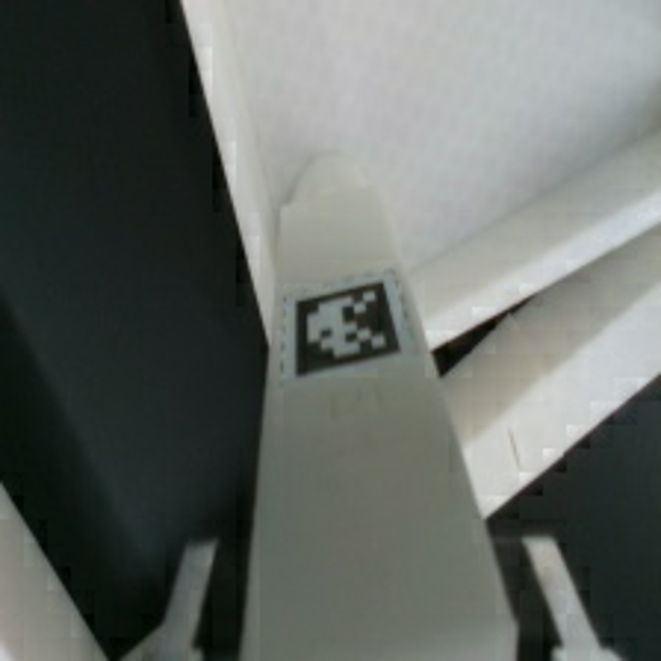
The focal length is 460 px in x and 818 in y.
Depth reading at the spot at (140, 116)?
16.0 centimetres

Depth reading at the spot at (311, 87)?
15.6 centimetres

Depth reading at the spot at (101, 547)?
20.1 centimetres

Depth reading at the spot at (95, 299)?
17.5 centimetres

Depth reading at the spot at (28, 187)?
16.4 centimetres

